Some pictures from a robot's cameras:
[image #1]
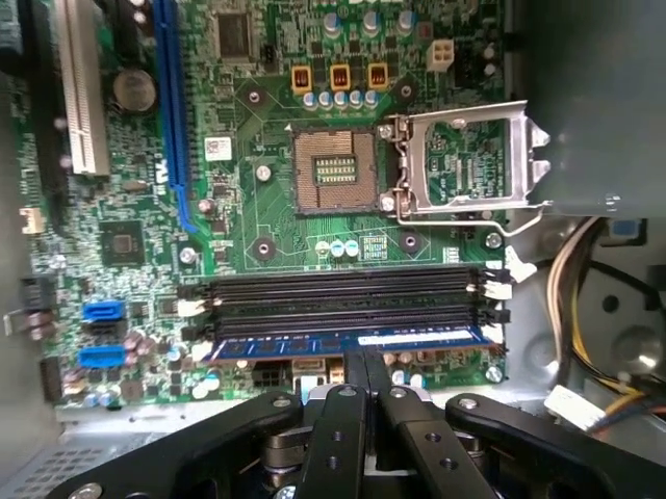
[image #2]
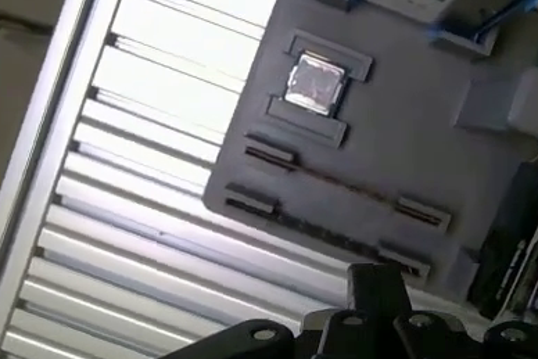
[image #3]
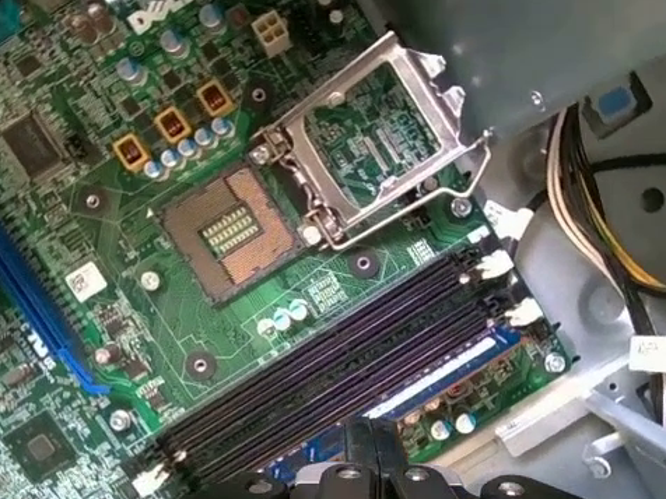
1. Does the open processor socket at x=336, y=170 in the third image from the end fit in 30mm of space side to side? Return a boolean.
False
